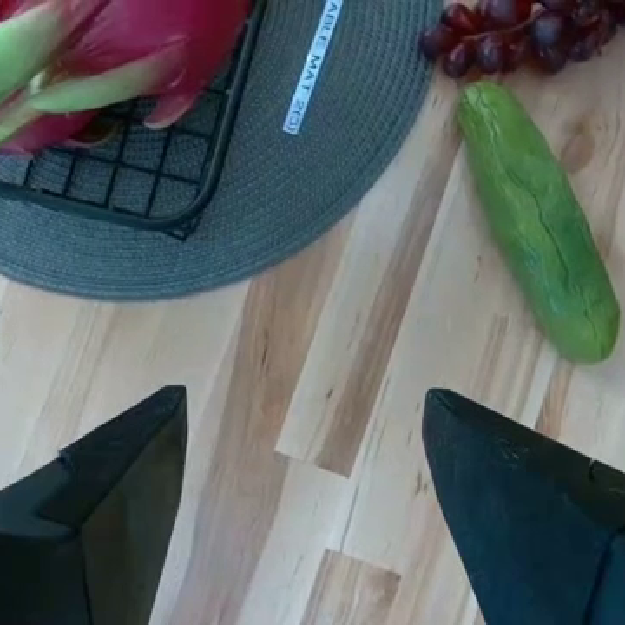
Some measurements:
**Question:** Which way should the end effector shift to line up with the cucumber seen at <526, 193>, left or right?
**Answer:** right

**Question:** In the camera on the hand, the cucumber seen at <526, 193> is how much up or down from the gripper center line (inches)? Digits only. Use signs: + is down.
**Answer:** -0.7

**Question:** What's the remaining forward stroke to the cucumber seen at <526, 193> (inches)? Digits only.
**Answer:** 7.7

